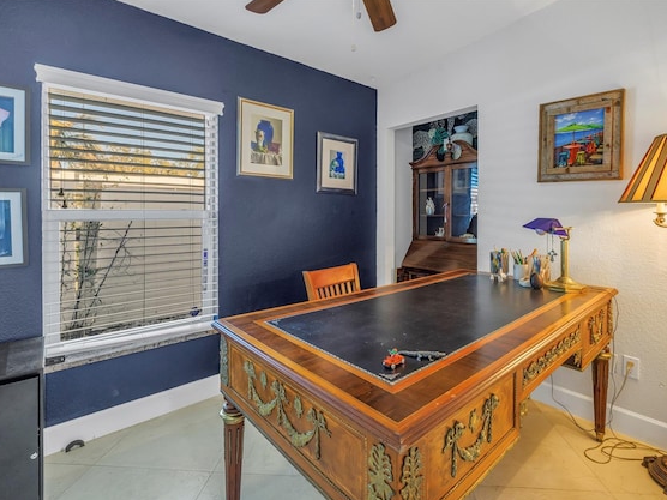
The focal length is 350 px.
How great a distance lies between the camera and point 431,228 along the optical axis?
3.65m

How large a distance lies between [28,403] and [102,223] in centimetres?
106

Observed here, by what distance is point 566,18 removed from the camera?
2.04m

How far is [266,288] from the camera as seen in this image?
9.20 ft

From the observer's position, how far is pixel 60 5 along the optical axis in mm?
1966

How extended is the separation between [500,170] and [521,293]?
1.04 m

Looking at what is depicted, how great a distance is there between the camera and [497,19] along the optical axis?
2265 millimetres

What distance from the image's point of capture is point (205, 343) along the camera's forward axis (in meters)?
2.55

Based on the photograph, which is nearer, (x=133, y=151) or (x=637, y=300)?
(x=637, y=300)

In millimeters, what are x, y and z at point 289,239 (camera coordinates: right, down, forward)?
(-351, -87, 2910)

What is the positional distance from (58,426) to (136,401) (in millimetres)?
375

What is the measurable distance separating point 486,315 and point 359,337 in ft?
1.84

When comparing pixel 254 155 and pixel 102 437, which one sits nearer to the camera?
pixel 102 437

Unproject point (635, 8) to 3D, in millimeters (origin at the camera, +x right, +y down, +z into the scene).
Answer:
(1593, -1271, 1790)

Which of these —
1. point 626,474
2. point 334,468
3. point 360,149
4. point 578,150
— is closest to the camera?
point 334,468

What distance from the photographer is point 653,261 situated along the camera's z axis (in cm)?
179

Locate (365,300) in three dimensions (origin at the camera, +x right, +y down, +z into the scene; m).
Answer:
(0.16, 0.24, 1.69)

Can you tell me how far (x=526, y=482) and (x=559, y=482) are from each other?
15 centimetres

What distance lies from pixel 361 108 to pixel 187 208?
1853 millimetres

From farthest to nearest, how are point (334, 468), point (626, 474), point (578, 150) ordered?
point (578, 150)
point (626, 474)
point (334, 468)

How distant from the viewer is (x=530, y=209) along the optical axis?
2264mm

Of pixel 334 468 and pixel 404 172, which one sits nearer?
pixel 334 468

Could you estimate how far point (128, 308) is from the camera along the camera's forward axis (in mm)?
2275
